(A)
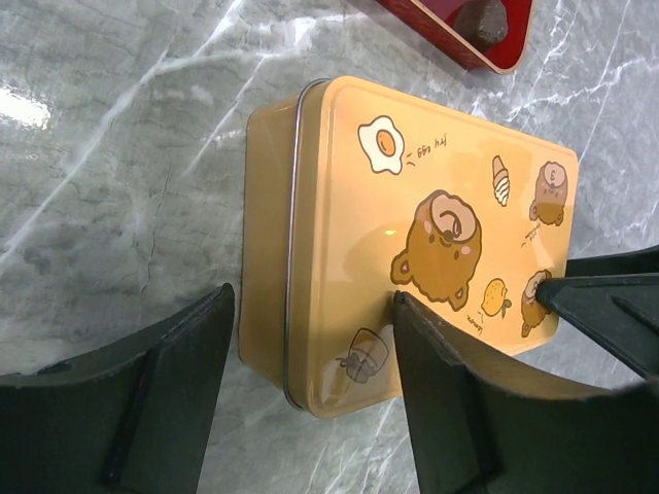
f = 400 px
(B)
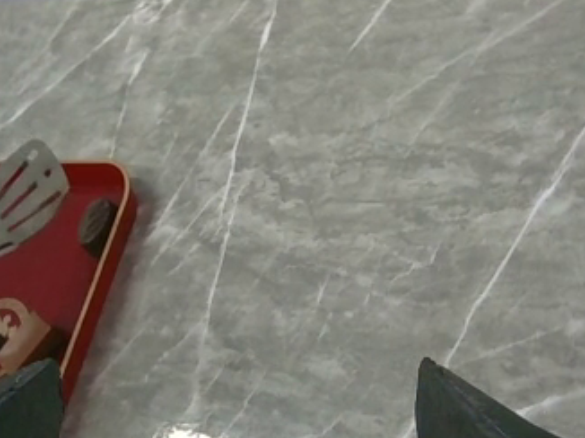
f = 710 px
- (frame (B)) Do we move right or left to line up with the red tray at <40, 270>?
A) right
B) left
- B
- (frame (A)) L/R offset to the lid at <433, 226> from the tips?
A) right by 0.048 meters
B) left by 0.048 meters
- A
